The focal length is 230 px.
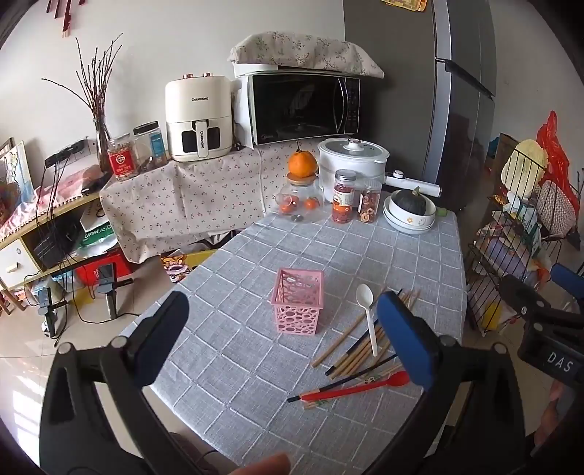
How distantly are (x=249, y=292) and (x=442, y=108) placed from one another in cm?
88.8

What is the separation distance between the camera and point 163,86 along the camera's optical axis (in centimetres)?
68.8

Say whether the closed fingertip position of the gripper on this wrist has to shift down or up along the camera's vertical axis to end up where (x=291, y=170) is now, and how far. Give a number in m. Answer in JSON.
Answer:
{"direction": "up", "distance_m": 0.194}

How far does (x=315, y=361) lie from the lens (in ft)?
1.052

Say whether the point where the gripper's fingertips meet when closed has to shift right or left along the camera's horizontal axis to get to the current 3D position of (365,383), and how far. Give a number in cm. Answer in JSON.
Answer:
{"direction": "right", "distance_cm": 13.3}

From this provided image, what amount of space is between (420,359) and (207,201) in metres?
0.775

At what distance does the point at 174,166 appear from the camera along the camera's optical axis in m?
0.655

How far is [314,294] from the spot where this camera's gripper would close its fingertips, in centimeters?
26.6

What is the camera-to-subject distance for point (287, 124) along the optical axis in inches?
27.69

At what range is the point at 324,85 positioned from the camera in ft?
2.186

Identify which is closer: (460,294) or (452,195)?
(460,294)

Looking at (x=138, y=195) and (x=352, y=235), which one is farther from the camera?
(x=138, y=195)

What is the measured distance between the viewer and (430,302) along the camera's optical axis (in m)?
0.391

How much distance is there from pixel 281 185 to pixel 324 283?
0.497 meters

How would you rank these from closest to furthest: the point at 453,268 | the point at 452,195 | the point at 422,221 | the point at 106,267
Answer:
the point at 453,268
the point at 422,221
the point at 106,267
the point at 452,195

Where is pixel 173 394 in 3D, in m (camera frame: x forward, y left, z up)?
(0.263, 0.178, -0.269)

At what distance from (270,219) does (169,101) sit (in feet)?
1.690

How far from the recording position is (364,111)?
0.932 meters

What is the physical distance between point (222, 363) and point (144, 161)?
65.4 cm

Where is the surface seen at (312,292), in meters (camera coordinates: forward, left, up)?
(0.380, -0.054, -0.109)

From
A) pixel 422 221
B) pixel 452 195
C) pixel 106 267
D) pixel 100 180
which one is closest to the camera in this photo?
pixel 422 221

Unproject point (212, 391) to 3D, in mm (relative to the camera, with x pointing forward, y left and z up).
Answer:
(277, 109, -256)

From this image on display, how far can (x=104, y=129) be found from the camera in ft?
1.990

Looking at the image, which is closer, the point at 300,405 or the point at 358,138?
the point at 300,405

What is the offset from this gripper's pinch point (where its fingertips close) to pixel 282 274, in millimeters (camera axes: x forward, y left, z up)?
(240, -1, -39)

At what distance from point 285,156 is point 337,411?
777 mm

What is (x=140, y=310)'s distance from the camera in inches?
26.56
